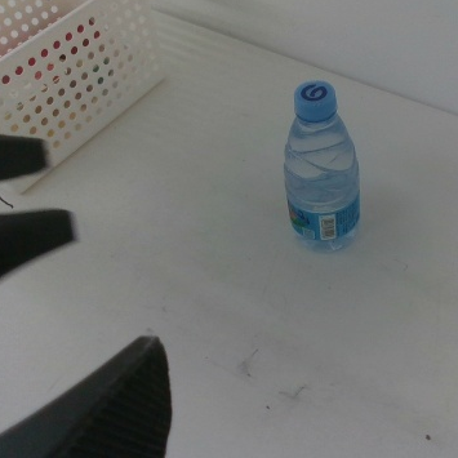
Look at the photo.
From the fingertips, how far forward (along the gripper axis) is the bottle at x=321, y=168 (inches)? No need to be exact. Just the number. 14
